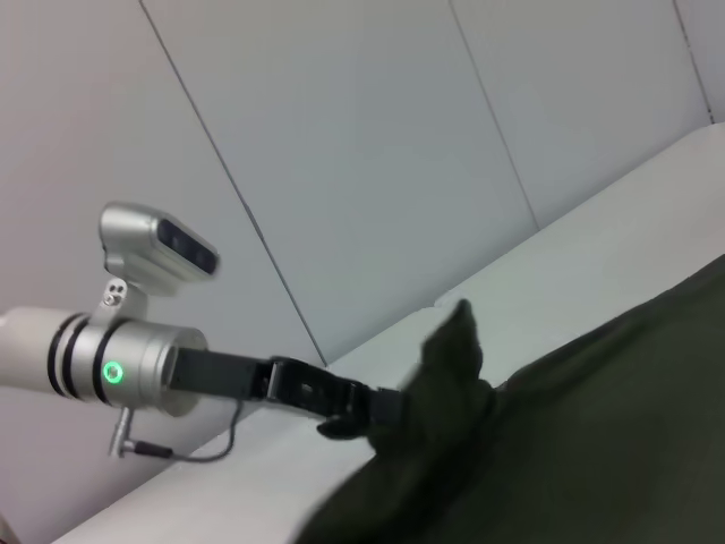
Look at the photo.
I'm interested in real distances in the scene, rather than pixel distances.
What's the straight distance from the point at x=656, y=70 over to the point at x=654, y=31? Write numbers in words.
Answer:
six centimetres
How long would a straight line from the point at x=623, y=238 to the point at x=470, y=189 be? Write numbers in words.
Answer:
twenty-three centimetres
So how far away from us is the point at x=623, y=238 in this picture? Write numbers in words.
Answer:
eighty-one centimetres
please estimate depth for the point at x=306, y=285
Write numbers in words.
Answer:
eighty-seven centimetres
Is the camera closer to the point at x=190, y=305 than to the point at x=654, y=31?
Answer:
yep
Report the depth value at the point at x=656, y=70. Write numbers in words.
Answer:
one hundred eight centimetres
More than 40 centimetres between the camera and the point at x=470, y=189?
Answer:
yep
